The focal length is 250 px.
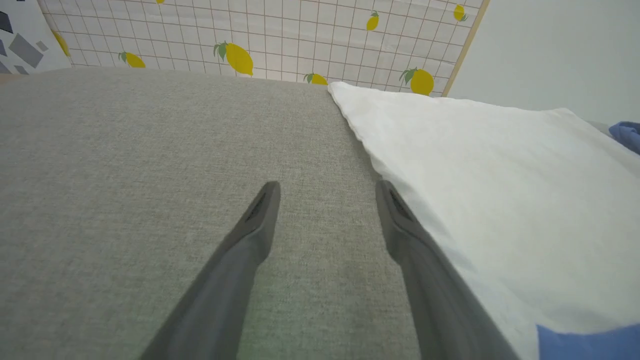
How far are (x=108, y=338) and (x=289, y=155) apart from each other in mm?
136

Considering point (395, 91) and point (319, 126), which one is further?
point (395, 91)

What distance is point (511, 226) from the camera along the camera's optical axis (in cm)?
15.2

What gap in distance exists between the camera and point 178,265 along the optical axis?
0.116m

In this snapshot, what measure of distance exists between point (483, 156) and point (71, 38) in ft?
3.748

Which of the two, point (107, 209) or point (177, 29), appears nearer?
point (107, 209)

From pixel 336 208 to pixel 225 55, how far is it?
2.573 feet

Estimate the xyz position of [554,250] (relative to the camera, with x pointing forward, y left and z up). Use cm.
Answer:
(14.3, -14.4, -4.9)

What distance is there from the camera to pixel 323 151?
19.1 cm

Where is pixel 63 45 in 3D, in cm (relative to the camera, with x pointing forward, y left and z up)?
(74.1, 82.9, 40.8)

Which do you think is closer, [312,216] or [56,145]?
[312,216]

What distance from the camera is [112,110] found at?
0.697 feet

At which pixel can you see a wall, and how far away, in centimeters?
(300,29), 70.6 centimeters

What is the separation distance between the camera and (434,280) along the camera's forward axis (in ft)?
0.208

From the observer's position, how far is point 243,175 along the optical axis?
0.163m

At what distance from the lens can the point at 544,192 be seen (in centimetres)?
18.3

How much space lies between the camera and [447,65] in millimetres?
765

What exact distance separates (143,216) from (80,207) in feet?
0.127
